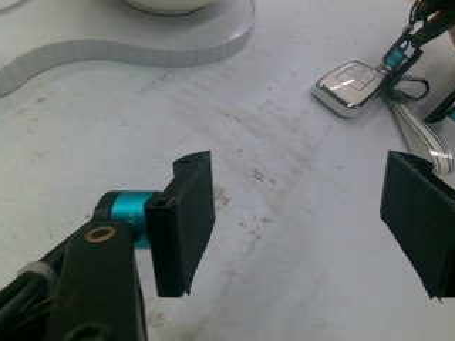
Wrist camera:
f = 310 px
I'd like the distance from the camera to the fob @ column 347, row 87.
Roughly 24.9 cm from the viewpoint.

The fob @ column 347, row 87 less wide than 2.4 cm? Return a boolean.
false

